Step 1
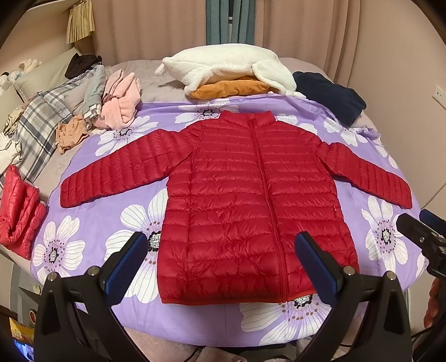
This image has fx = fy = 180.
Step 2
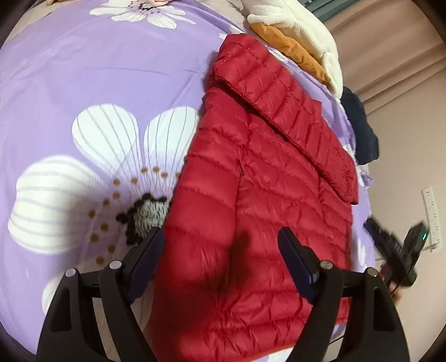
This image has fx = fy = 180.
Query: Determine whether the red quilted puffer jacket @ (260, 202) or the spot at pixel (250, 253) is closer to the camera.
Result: The spot at pixel (250, 253) is the nearer one.
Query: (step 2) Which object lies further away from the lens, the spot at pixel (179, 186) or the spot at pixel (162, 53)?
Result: The spot at pixel (162, 53), it's more distant.
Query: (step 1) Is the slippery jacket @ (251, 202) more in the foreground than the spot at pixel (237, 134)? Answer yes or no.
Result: yes
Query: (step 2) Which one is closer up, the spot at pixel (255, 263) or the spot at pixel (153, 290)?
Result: The spot at pixel (153, 290) is nearer.
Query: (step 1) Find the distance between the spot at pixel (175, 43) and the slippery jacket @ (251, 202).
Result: The distance is about 136.7 cm.
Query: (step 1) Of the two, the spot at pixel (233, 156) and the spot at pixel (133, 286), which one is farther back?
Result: The spot at pixel (233, 156) is further.
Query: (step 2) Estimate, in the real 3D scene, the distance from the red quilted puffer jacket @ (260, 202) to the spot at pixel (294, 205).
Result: It comes to 5.4 cm.
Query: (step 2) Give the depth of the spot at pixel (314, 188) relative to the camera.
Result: Looks like 23.9 cm.
